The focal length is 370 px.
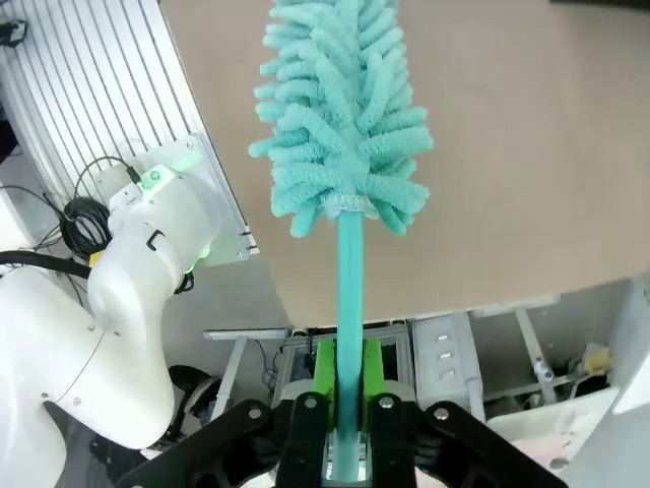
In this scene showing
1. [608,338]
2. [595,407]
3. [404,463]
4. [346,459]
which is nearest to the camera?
[404,463]

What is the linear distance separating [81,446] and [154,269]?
292.9 centimetres

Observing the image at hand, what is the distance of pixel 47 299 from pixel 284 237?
0.291 m

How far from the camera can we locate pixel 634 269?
0.426 metres

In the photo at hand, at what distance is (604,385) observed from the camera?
176.3 cm

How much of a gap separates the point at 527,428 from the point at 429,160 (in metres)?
1.301

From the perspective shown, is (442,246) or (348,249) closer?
(348,249)

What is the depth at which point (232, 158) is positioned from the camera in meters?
0.399

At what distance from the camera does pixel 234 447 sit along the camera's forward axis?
3.55 inches

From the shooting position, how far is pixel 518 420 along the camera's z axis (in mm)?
1130

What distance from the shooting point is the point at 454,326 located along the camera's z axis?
156.5cm

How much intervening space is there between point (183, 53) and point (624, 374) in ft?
8.254

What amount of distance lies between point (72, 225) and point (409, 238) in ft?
2.158

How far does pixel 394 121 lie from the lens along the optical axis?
0.128 meters

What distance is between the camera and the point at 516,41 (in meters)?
0.287

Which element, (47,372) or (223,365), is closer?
(47,372)

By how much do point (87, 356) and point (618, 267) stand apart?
0.699 metres

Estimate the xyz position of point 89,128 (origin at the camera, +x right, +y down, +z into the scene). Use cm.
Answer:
(-41.0, -21.8, 52.8)

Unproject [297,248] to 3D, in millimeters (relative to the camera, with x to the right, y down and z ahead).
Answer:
(-34, -5, 465)

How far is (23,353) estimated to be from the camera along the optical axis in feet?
0.856

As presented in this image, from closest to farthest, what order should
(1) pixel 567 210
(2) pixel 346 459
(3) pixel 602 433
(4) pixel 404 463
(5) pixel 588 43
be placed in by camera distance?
(4) pixel 404 463, (2) pixel 346 459, (5) pixel 588 43, (1) pixel 567 210, (3) pixel 602 433

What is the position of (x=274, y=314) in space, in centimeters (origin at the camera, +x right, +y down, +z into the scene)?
(-23.0, 29.0, 170.2)

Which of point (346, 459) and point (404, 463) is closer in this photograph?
point (404, 463)
